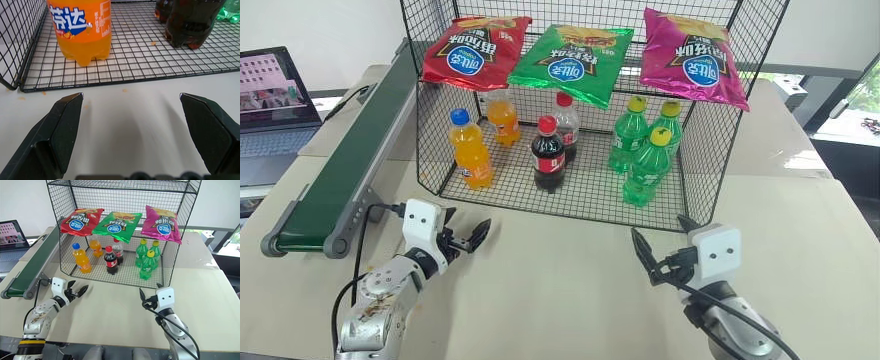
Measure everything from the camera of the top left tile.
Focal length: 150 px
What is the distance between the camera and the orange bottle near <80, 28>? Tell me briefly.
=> Around 142 mm.
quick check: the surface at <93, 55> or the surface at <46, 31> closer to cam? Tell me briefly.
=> The surface at <93, 55>, I think.
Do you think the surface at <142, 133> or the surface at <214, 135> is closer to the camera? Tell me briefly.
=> The surface at <214, 135> is nearer.
